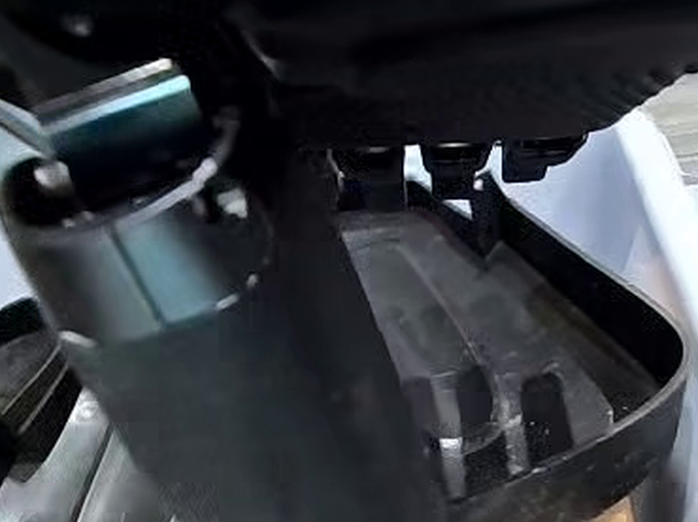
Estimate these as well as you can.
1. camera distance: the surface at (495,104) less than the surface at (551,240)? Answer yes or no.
Yes
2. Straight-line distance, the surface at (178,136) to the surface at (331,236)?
About 1.8 cm
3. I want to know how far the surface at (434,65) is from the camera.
About 5.6 cm
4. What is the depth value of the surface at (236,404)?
About 5.7 cm
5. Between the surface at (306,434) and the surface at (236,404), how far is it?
About 0.8 cm
